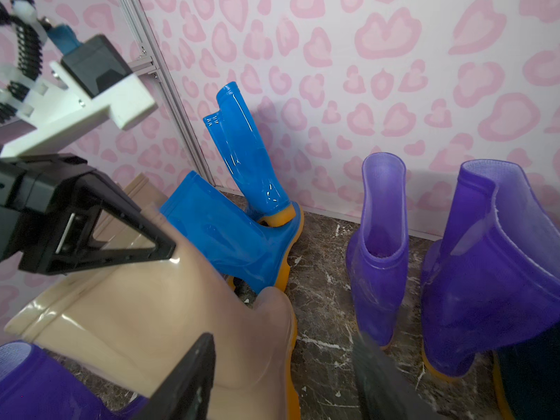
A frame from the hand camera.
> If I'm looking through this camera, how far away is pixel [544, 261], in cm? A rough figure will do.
Somewhere near 17 cm.
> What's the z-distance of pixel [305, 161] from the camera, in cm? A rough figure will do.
About 63 cm.
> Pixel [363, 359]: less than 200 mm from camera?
Yes.
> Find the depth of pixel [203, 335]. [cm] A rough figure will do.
Approximately 9 cm.
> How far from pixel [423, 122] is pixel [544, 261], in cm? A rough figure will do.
It's about 33 cm.
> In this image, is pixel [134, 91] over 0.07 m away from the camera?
Yes.
